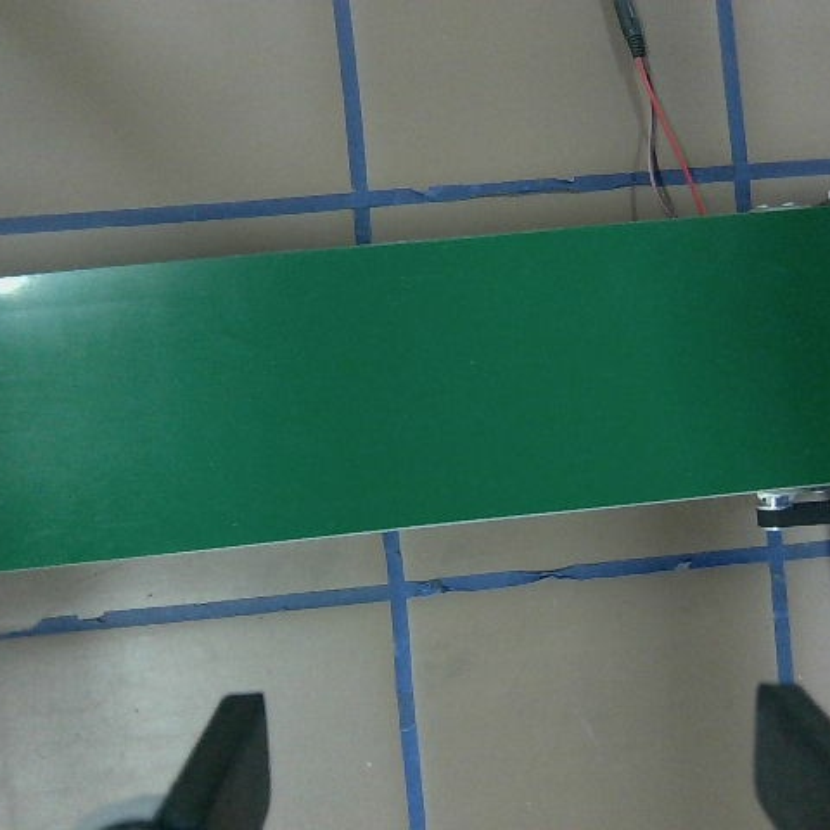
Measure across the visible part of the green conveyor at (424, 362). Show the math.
True span ≈ 14.5 cm
Edges: (414, 244), (439, 520)
Span in the image = √((439 - 414)² + (520 - 244)²) = 277 px
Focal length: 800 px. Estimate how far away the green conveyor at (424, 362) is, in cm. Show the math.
Distance = focal length × true span / span in the image = 800 × 14.5 / 277 = 41.9 cm
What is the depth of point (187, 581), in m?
0.49
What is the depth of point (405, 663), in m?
0.49
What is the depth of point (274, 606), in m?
0.49
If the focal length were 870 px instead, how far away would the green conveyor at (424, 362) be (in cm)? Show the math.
Distance = focal length × true span / span in the image = 870 × 14.5 / 277 = 45.5 cm
